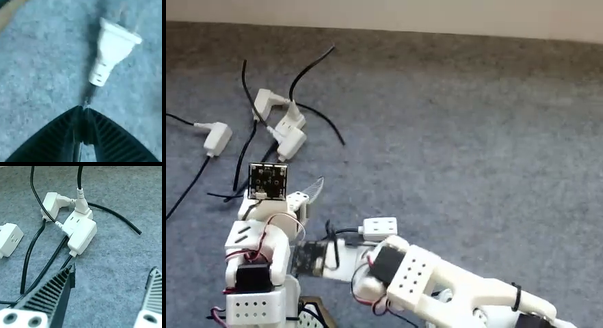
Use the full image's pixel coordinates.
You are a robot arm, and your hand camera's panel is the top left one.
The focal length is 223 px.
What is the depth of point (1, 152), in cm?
15.0
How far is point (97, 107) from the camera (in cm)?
14.5
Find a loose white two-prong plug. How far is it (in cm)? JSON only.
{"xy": [113, 48], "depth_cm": 12.7}
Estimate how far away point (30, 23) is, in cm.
12.9
